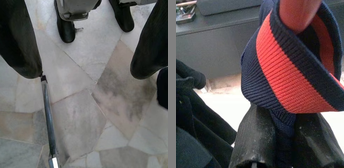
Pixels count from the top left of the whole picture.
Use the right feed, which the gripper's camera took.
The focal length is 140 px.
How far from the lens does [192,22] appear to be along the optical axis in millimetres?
720

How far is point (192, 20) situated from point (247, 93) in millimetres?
823

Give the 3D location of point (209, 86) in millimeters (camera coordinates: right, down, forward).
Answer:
(-401, 18, 1147)

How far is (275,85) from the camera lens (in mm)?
55

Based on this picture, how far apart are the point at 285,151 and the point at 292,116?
0.017 metres

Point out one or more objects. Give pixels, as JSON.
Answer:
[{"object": "collar", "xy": [296, 66]}]

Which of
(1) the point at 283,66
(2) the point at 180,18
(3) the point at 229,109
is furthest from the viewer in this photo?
(3) the point at 229,109

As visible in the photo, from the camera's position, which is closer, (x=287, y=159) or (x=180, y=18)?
(x=287, y=159)

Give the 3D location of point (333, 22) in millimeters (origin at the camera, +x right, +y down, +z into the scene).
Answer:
(35, -29, 63)

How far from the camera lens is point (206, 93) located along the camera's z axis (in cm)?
111.1

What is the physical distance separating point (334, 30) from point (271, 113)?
0.164ft

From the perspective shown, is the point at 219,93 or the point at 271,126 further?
the point at 219,93

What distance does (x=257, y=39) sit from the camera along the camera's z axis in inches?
2.34

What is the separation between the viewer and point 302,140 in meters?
0.058

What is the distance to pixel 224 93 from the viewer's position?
1083 mm

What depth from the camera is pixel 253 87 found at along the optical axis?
0.062 meters

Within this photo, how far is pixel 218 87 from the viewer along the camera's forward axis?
1139 millimetres
